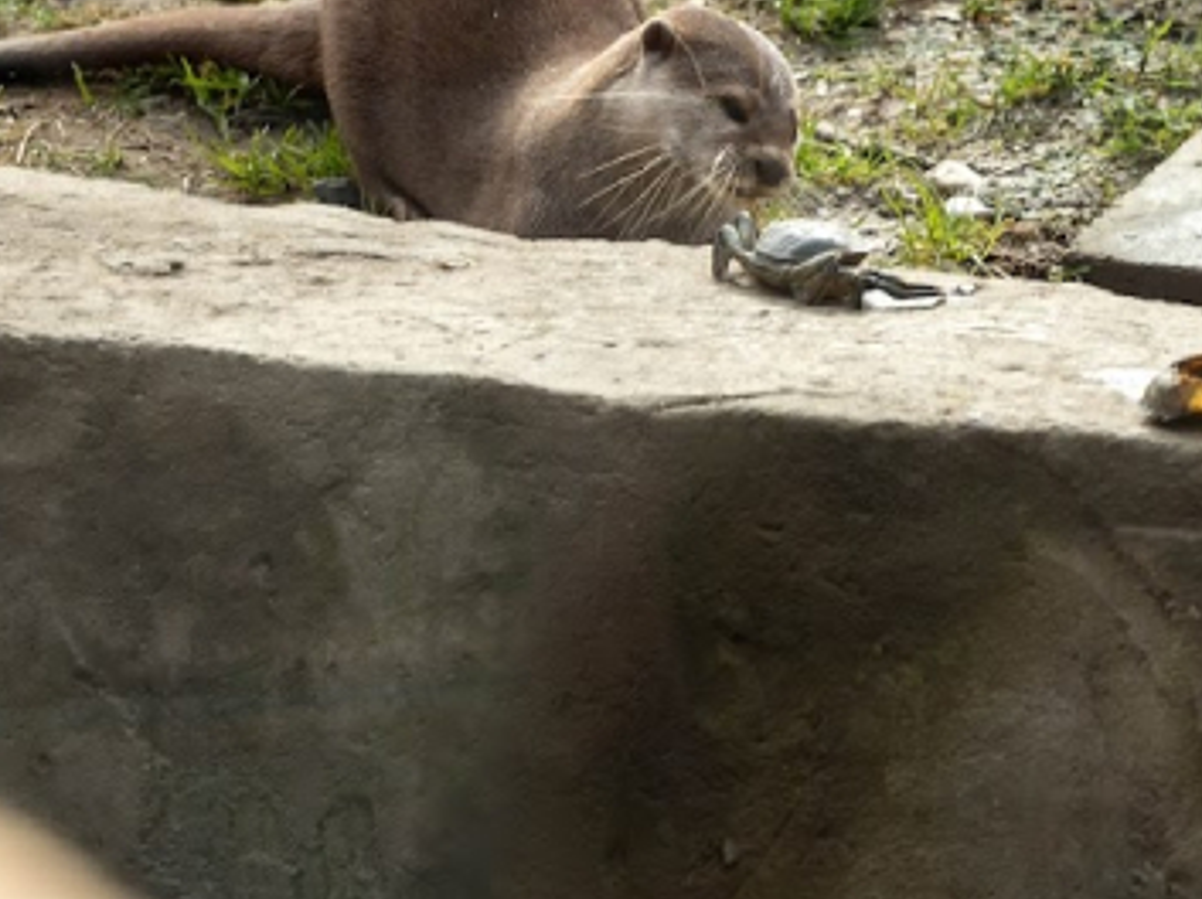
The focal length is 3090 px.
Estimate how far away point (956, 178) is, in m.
5.504
